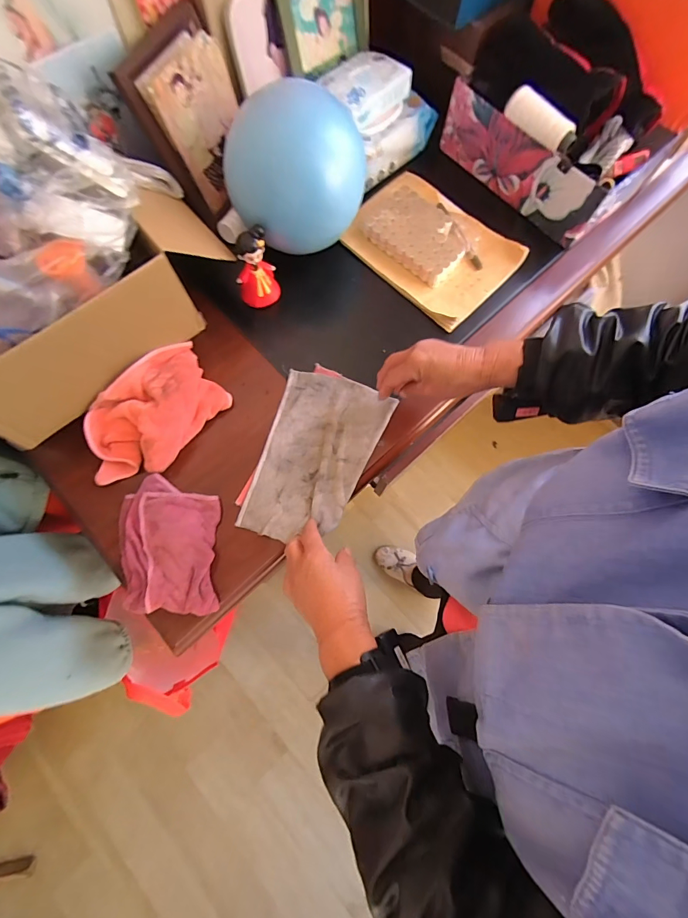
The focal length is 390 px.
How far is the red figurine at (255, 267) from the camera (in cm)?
55.1
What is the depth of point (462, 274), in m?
0.60
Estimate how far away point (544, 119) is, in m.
0.55
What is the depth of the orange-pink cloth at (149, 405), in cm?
51.1
